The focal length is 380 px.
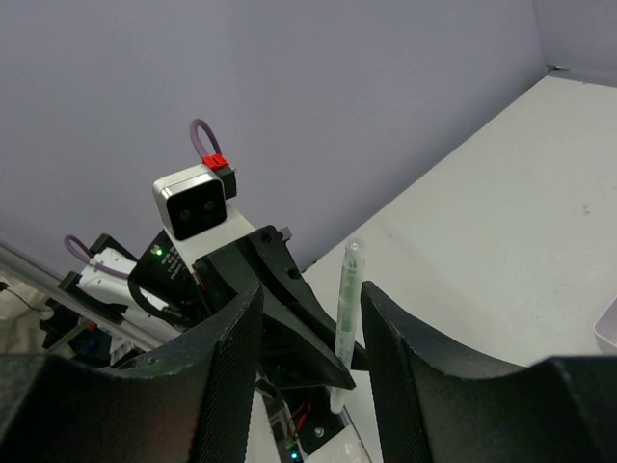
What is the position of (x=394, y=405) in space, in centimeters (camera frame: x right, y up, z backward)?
(1.9, -4.1, -9.2)

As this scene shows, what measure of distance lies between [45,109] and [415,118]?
2.117ft

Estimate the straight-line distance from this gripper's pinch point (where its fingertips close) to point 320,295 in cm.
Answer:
60.1

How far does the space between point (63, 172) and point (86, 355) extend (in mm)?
1290

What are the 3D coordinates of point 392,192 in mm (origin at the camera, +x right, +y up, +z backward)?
(170, 100, -845)

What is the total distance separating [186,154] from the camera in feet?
2.160

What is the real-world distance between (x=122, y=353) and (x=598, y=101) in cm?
127.4

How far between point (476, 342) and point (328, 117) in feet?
1.516

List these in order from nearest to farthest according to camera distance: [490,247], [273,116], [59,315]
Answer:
1. [490,247]
2. [273,116]
3. [59,315]

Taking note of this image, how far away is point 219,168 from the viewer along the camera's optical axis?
27.6cm

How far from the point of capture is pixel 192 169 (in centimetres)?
25.9

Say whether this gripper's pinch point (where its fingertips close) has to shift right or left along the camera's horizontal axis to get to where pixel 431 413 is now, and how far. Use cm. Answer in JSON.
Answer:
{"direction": "right", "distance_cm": 2.1}

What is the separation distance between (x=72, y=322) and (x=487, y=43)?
1520 millimetres

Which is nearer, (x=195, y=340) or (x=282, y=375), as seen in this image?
(x=195, y=340)

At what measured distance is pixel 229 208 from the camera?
28.4cm

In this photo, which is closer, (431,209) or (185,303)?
(185,303)

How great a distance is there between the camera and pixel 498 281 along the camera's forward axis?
55.2 centimetres

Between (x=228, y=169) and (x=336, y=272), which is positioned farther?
(x=336, y=272)

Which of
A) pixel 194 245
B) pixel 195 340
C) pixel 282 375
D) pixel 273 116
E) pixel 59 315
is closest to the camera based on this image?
pixel 195 340

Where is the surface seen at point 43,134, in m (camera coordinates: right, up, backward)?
(-0.412, 0.156, -0.567)

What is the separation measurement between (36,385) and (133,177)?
0.686m

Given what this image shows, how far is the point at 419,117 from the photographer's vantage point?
30.58 inches

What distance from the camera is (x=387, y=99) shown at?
28.90 inches

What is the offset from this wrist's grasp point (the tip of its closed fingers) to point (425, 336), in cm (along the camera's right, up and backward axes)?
(2.8, -0.6, 5.7)

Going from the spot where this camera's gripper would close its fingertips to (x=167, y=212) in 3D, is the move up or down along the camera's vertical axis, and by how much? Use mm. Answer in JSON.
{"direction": "up", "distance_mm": 34}

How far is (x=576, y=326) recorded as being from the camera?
1.501 ft

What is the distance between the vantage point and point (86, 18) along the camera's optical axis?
1.705 feet
